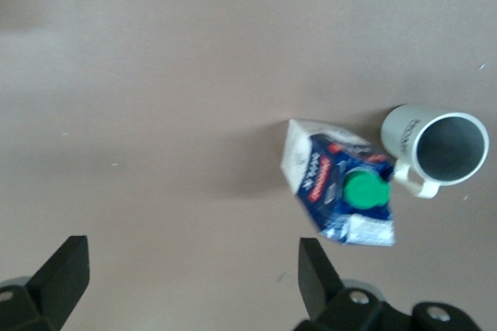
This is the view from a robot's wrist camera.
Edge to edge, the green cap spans 37 mm.
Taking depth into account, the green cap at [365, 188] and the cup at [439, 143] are 237 mm apart.
